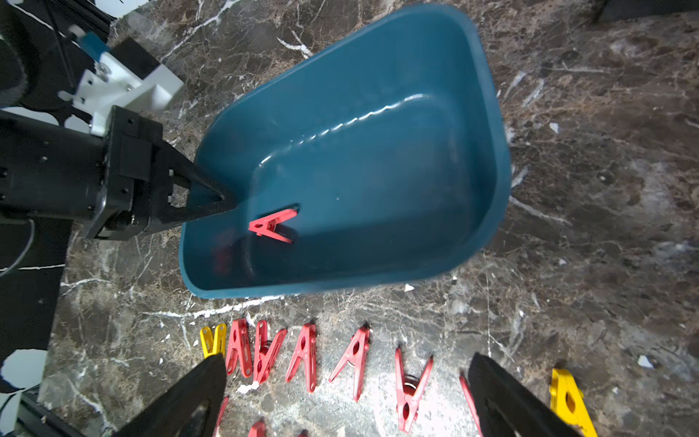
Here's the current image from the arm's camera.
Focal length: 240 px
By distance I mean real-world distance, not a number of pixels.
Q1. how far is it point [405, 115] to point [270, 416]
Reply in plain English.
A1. Taking depth into account, point [405, 115] and point [270, 416] are 0.303 meters apart.

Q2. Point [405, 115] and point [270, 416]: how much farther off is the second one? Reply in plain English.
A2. Depth-wise, point [270, 416] exceeds point [405, 115] by 0.038 meters.

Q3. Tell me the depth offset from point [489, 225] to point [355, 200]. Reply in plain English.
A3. Measured from the camera, point [355, 200] sits behind point [489, 225] by 0.118 meters.

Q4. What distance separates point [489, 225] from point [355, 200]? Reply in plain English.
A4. Between point [489, 225] and point [355, 200], the distance is 0.132 meters.

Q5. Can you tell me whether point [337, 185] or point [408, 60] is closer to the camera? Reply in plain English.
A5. Of point [337, 185] and point [408, 60], the shallower in depth is point [408, 60].

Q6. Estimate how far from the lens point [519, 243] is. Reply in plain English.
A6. In camera coordinates, point [519, 243] has a depth of 0.189 meters.

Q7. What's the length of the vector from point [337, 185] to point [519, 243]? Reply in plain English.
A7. In the real scene, point [337, 185] and point [519, 243] are separated by 0.159 meters, point to point.

